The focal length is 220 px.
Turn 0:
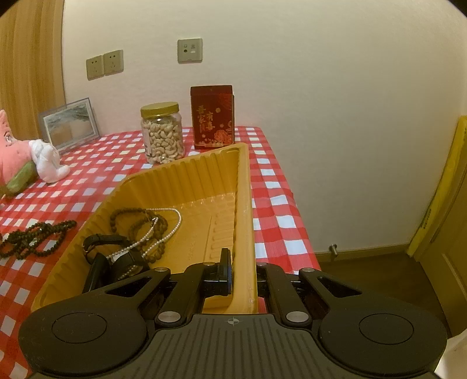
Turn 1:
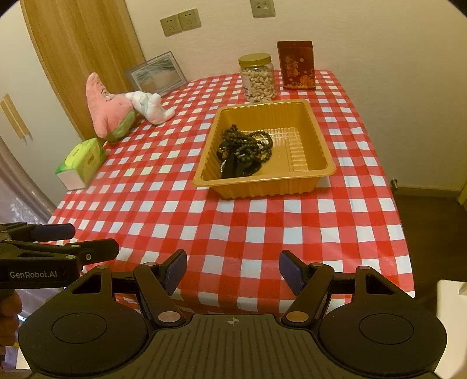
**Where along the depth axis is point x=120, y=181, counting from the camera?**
Close to 48.2 cm.

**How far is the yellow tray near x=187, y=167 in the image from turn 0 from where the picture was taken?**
Close to 30.4 cm.

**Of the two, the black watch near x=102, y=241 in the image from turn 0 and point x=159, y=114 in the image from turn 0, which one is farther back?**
Point x=159, y=114 in the image from turn 0.

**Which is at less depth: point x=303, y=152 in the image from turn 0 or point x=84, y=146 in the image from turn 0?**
Point x=84, y=146 in the image from turn 0 is the nearer one.

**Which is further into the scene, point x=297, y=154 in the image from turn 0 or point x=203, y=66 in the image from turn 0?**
That would be point x=297, y=154 in the image from turn 0.

